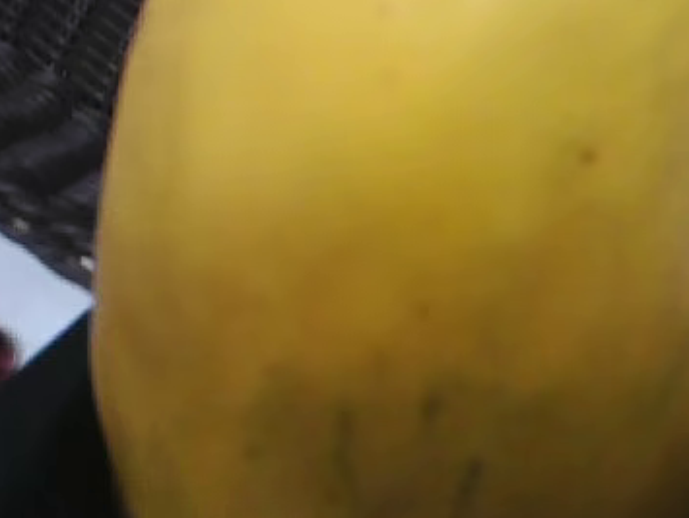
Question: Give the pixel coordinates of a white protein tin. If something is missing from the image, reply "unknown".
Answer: unknown

Question: For the log: distance between the point at (327,414) and the mango at (439,216)? (Unit: centimeters)
If something is missing from the image, reply "unknown".
Answer: Around 1.8 centimeters

